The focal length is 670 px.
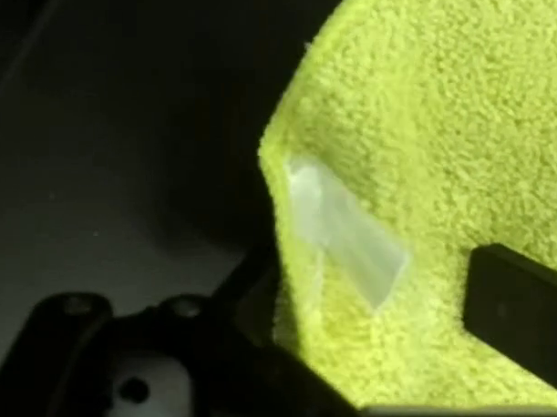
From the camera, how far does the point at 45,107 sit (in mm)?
154

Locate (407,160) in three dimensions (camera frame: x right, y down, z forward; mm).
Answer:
(28, -11, 148)

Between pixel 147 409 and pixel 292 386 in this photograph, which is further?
pixel 147 409

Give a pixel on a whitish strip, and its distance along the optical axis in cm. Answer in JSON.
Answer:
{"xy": [349, 237], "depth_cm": 15.0}

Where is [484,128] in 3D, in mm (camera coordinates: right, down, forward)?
(45, -18, 148)

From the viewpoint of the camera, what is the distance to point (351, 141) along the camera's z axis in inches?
5.72

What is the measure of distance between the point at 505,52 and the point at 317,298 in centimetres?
6.8

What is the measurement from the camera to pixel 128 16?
14.9 centimetres

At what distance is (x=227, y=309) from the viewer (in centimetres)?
12.6

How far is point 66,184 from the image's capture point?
0.516 ft

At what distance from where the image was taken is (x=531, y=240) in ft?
0.503

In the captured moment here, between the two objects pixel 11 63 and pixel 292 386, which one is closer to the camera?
pixel 292 386

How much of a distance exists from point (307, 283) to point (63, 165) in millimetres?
64

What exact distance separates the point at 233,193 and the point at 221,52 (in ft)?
0.108

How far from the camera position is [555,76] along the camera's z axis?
145mm

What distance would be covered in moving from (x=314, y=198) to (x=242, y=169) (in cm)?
1.9

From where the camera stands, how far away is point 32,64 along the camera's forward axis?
152 millimetres
